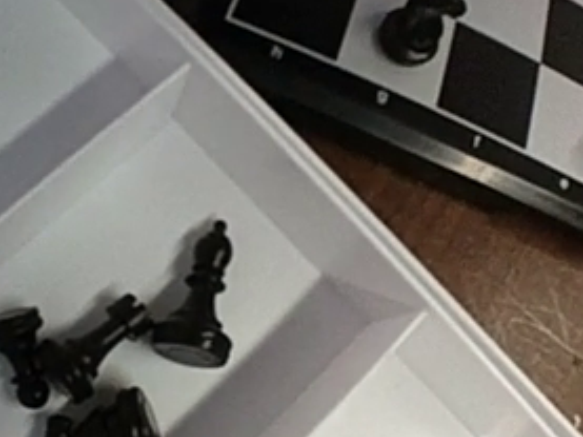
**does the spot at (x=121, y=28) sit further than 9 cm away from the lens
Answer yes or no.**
Yes.

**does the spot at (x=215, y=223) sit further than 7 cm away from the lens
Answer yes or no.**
Yes.

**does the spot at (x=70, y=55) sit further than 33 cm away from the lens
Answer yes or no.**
No.

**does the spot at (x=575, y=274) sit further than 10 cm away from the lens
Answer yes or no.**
Yes.

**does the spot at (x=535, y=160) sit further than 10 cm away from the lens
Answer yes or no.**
Yes.

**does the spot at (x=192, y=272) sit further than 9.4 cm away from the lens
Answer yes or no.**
Yes.

